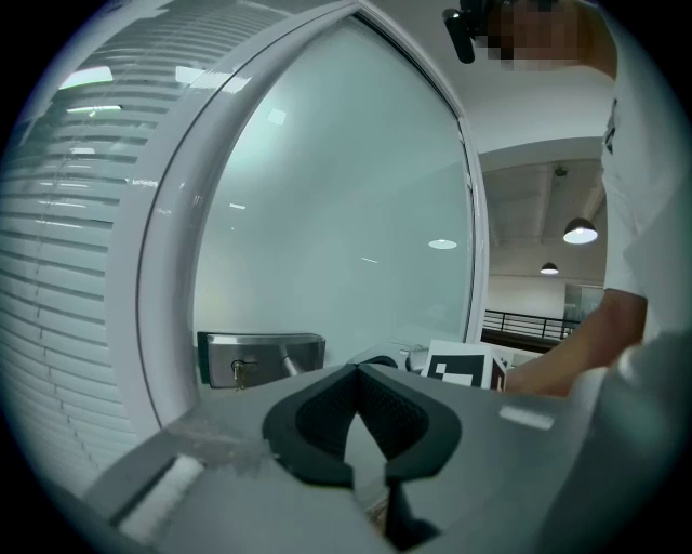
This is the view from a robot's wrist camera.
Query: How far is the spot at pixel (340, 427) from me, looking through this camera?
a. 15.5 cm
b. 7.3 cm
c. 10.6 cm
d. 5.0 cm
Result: b.
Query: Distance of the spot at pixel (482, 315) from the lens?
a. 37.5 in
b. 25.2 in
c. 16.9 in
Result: b.
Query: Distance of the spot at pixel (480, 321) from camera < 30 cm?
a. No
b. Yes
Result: a.
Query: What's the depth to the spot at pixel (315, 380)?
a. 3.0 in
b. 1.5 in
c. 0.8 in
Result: a.
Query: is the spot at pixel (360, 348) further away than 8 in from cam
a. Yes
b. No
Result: a.
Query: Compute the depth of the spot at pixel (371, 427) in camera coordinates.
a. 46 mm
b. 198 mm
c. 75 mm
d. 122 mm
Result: c.
